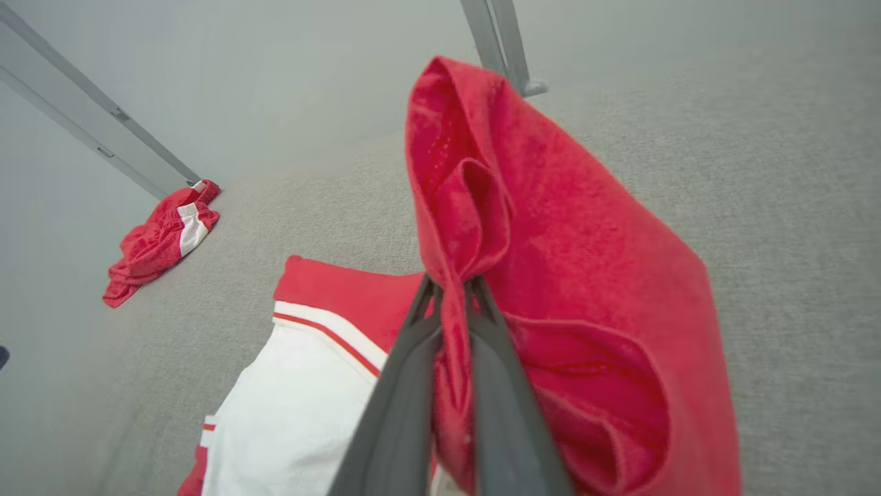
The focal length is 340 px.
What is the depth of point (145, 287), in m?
0.43
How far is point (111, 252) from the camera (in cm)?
86.2
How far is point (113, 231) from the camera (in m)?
0.87
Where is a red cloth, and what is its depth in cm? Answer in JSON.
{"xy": [160, 242], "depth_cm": 42.3}
